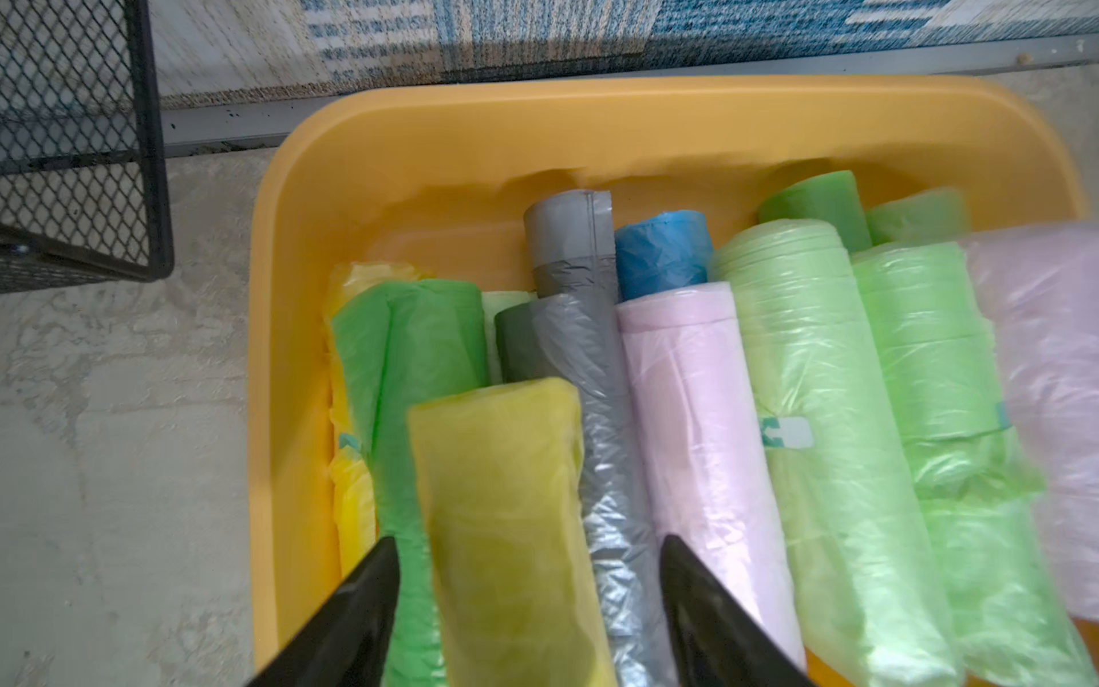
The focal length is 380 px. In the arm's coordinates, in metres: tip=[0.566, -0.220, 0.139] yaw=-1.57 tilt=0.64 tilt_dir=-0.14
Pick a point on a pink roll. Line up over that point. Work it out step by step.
Pink roll: at (711, 494)
Spot straight below the gripper: (509, 470)
Error right in the picture ≈ 0.063 m
Error up in the picture ≈ 0.006 m, ignoring height (the point only appears below the landing spot because of the viewpoint)
Picture right, in the arm's axes = (cos(yaw), sin(yaw)) = (cos(-1.57), sin(-1.57)) = (0.001, -1.000)
Picture up, in the arm's axes = (-sin(yaw), cos(yaw)) = (1.000, 0.001)
Move = error right × picture right + error up × picture up = 0.063 × (0.001, -1.000) + 0.006 × (1.000, 0.001) = (0.006, -0.063) m
New position = tip + move = (0.566, -0.220) + (0.006, -0.063) = (0.572, -0.283) m
Distance to move = √(0.006² + (-0.063)²) = 0.063 m
Lined up already (within 0.02 m)? 0.063 ≥ 0.02, so no
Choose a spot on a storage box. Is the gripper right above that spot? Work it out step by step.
Storage box: at (410, 175)
Spot straight below the gripper: (509, 470)
Error right in the picture ≈ -0.049 m
Error up in the picture ≈ 0.129 m
Picture right, in the arm's axes = (cos(yaw), sin(yaw)) = (cos(-1.57), sin(-1.57)) = (0.001, -1.000)
Picture up, in the arm's axes = (-sin(yaw), cos(yaw)) = (1.000, 0.001)
Move = error right × picture right + error up × picture up = -0.049 × (0.001, -1.000) + 0.129 × (1.000, 0.001) = (0.129, 0.049) m
New position = tip + move = (0.566, -0.220) + (0.129, 0.049) = (0.695, -0.171) m
Distance to move = √(0.129² + 0.049²) = 0.138 m
Lined up (within 0.02 m)? 0.138 ≥ 0.02, so no
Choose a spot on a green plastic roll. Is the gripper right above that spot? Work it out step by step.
Green plastic roll: at (868, 583)
Spot straight below the gripper: (509, 470)
Error right in the picture ≈ 0.112 m
Error up in the picture ≈ -0.020 m
Picture right, in the arm's axes = (cos(yaw), sin(yaw)) = (cos(-1.57), sin(-1.57)) = (0.001, -1.000)
Picture up, in the arm's axes = (-sin(yaw), cos(yaw)) = (1.000, 0.001)
Move = error right × picture right + error up × picture up = 0.112 × (0.001, -1.000) + (-0.020) × (1.000, 0.001) = (-0.020, -0.112) m
New position = tip + move = (0.566, -0.220) + (-0.020, -0.112) = (0.546, -0.332) m
Distance to move = √((-0.020)² + (-0.112)²) = 0.114 m
Lined up (within 0.02 m)? 0.114 ≥ 0.02, so no
